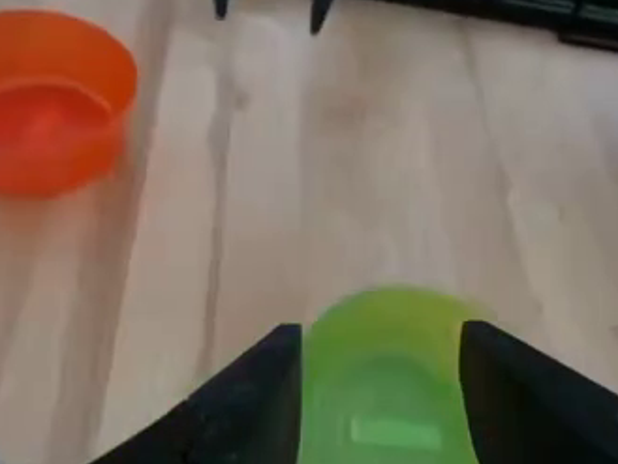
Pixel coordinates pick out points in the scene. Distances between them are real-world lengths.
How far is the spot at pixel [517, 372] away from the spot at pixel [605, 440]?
0.8in
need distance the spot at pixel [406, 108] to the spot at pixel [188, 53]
6.2in
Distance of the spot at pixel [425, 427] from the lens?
11.4in
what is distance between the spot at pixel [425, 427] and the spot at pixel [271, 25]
12.6in
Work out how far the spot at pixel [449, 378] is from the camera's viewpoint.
12.0in
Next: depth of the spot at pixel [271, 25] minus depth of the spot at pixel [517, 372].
15.1in
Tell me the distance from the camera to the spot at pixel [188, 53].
16.8in
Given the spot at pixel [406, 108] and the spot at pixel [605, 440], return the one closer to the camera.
the spot at pixel [605, 440]
